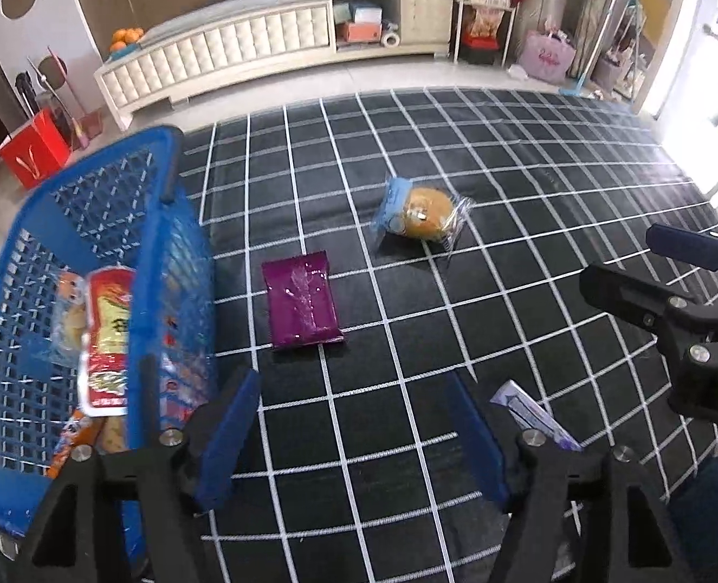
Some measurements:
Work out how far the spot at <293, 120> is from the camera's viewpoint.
Roughly 0.358 m.
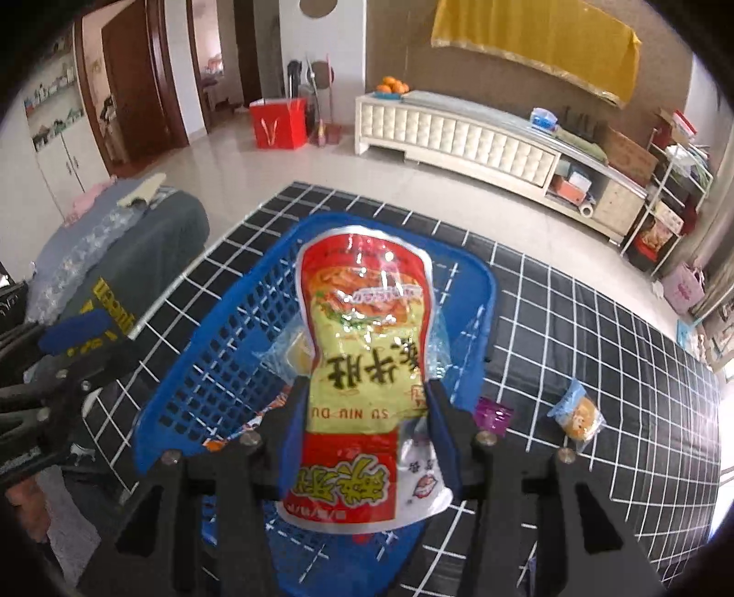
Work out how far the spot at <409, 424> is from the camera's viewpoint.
Roughly 0.102 m.
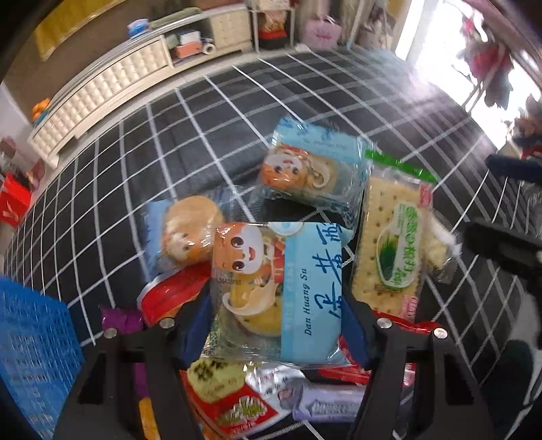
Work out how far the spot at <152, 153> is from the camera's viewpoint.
Roughly 0.168 m.
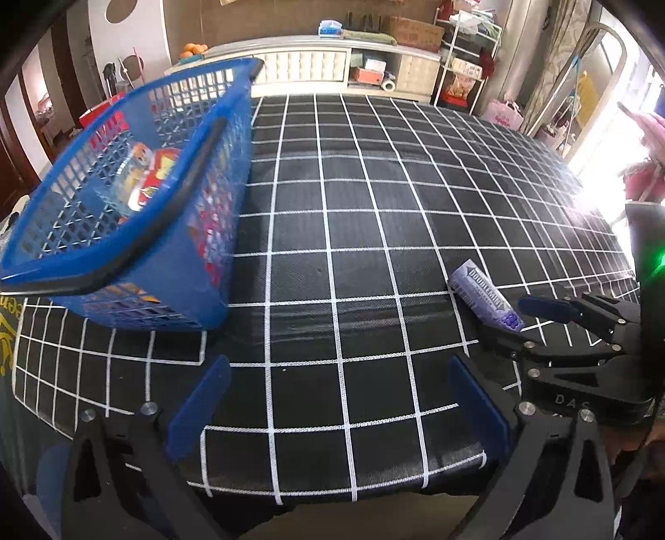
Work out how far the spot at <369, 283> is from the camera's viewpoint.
Roughly 0.196 m.
